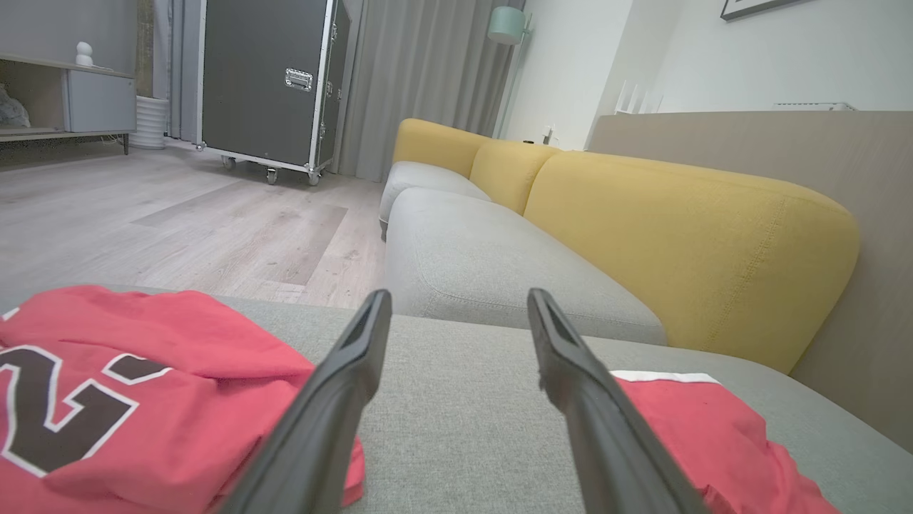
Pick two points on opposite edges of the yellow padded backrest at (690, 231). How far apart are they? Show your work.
Physical size: about 40.8 cm
Opposite edges: (666, 334), (706, 169)
Size in the image = sqrt((706 - 666)^2 + (334 - 169)^2) = 170 px
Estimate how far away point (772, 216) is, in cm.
64.6
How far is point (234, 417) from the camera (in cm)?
17.5
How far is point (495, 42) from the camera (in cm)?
324.1
